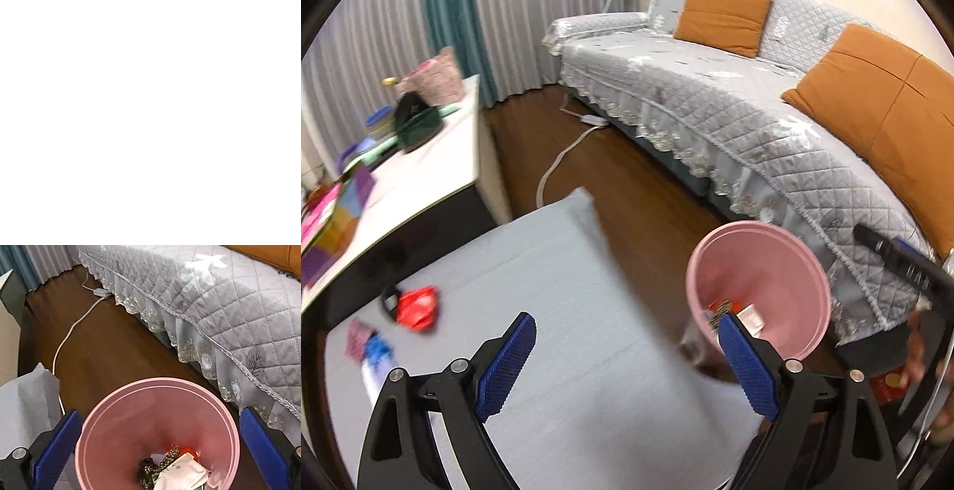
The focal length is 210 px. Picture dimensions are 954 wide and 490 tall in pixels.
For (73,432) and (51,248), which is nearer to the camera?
(73,432)

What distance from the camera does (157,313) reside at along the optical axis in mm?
576

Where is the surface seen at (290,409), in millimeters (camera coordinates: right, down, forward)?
(220, 71, 266)

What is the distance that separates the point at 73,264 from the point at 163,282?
1.912 m

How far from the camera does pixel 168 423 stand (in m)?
0.435

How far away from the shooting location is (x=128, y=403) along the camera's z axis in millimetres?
376

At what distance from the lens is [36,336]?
113.2 cm

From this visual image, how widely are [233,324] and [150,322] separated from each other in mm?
362

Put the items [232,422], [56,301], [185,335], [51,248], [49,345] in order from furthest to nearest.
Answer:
[51,248]
[56,301]
[49,345]
[185,335]
[232,422]

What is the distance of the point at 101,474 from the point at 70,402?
47.2cm

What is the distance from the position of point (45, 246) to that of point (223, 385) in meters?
2.119

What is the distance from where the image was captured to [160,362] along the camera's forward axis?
2.496 ft

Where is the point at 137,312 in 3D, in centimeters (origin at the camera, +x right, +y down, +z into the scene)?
(-4.7, -20.2, 73.0)

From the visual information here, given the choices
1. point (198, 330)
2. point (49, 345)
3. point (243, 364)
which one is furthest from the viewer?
point (49, 345)

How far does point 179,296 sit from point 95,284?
1.194 m

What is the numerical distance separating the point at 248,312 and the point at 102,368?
0.650 m

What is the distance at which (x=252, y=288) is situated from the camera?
0.245 meters

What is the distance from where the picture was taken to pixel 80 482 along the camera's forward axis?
0.845 feet

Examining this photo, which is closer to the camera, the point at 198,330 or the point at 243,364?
the point at 243,364

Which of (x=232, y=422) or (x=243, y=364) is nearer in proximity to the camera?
(x=232, y=422)

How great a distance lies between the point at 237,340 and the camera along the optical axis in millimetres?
310

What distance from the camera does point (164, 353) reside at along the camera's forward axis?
78.4 centimetres

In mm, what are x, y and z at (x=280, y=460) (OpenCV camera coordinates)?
(50, 38, 63)
